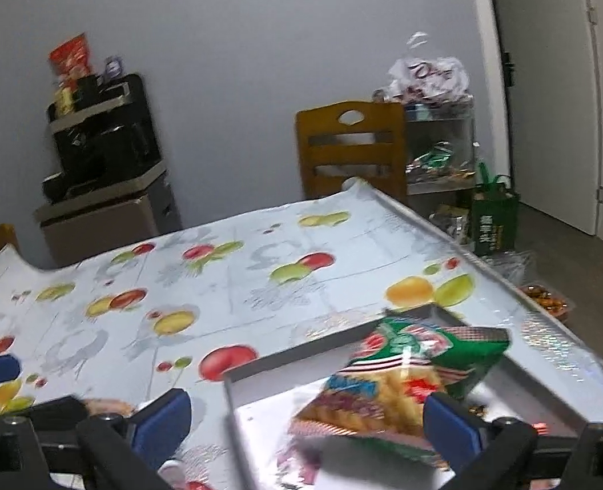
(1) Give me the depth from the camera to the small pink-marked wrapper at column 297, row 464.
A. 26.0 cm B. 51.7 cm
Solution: A.
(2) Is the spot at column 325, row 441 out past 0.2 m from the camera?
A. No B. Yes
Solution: B.
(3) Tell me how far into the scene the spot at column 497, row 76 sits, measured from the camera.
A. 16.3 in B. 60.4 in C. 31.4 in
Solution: B.
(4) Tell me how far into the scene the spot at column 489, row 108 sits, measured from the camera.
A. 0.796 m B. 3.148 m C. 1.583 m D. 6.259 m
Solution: C.
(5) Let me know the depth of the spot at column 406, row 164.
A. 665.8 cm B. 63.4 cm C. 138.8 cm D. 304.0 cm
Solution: C.
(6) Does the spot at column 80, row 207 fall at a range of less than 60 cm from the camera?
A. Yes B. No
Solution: B.
